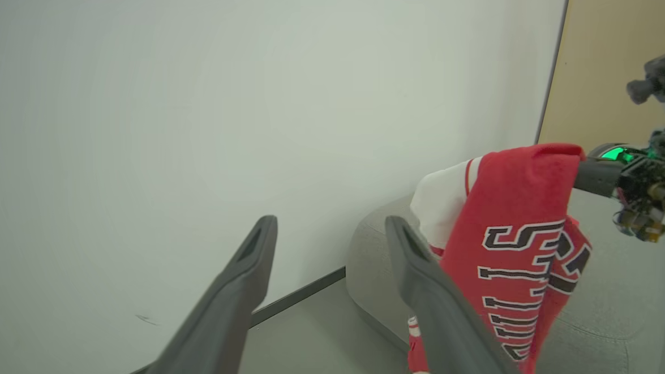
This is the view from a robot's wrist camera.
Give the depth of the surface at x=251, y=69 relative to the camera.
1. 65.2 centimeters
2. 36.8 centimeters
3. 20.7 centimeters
1
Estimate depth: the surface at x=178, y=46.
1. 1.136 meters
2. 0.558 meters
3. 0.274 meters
2
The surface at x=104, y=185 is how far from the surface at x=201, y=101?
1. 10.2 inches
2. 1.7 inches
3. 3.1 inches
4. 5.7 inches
1
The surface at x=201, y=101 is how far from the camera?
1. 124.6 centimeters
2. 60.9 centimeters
2
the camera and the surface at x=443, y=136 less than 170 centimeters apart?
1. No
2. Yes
2
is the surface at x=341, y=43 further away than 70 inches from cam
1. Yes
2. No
2
